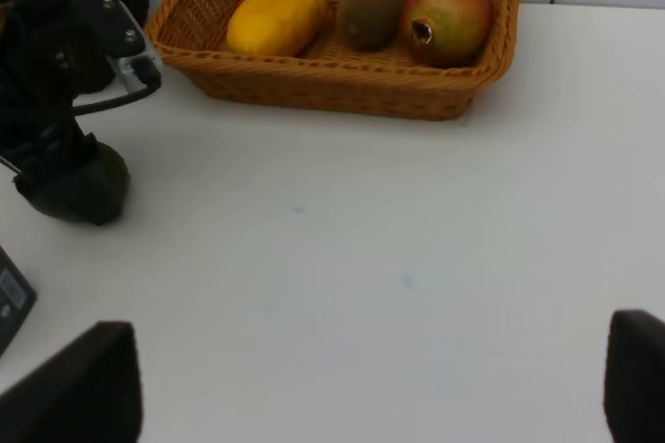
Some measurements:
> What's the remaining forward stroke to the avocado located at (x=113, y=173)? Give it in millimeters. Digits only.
359
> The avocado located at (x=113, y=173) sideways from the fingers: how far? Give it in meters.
left: 0.175
